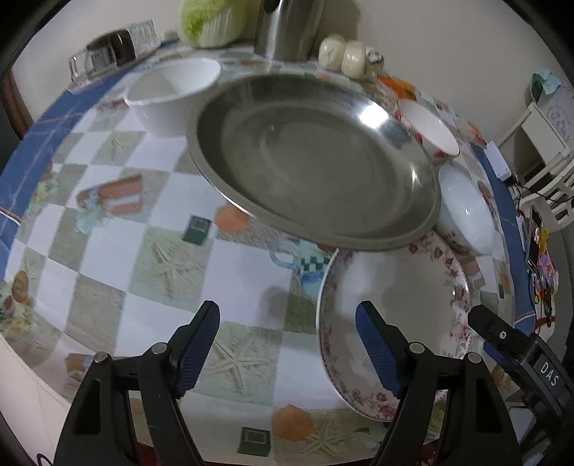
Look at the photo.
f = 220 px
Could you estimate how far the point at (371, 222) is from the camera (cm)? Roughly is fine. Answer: About 17cm.
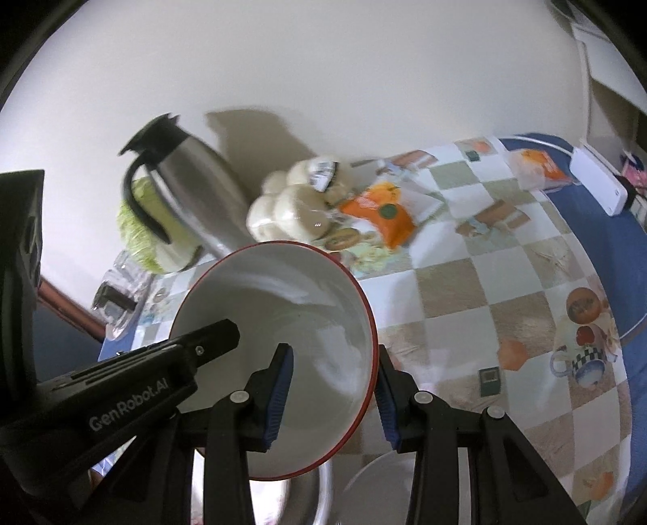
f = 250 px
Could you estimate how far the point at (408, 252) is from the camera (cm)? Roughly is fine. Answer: About 27cm.
